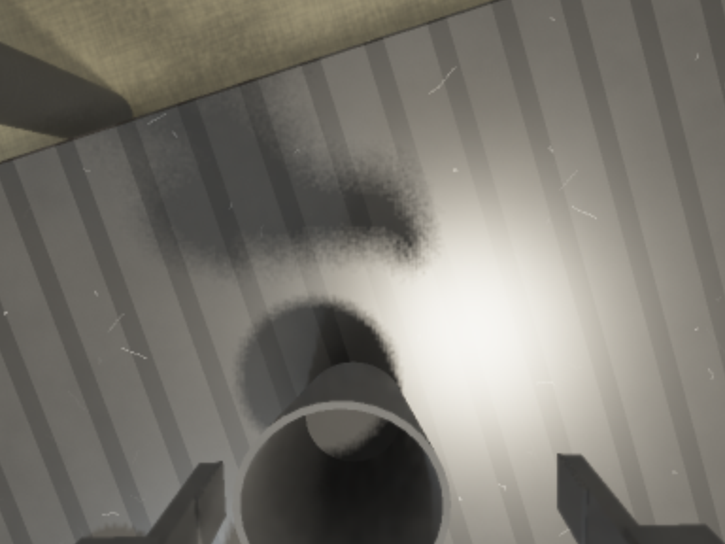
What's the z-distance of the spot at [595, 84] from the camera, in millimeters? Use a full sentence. The distance between the lens and the spot at [595, 84] is 309 mm.
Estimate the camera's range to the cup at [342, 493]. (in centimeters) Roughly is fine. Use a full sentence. The cup at [342, 493] appears at a camera distance of 30 cm.
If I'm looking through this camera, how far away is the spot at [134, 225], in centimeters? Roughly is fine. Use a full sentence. From the lens, the spot at [134, 225] is about 32 cm away.
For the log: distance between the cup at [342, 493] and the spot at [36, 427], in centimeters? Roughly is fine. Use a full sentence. The cup at [342, 493] and the spot at [36, 427] sit about 18 cm from each other.
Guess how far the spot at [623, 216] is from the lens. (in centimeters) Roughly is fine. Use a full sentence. From the lens, the spot at [623, 216] is about 32 cm away.
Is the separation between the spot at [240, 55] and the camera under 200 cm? yes
